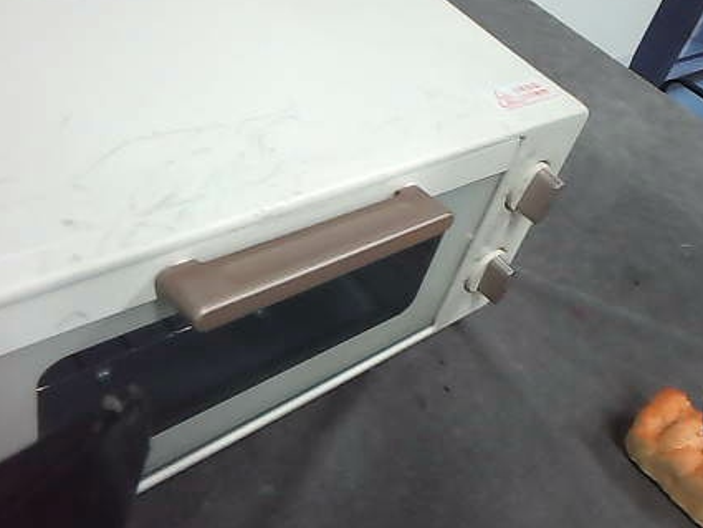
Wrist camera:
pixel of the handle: column 305, row 257
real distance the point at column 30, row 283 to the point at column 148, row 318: 56 mm
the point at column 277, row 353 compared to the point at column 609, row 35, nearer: The point at column 277, row 353
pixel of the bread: column 685, row 459
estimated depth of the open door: Not in view
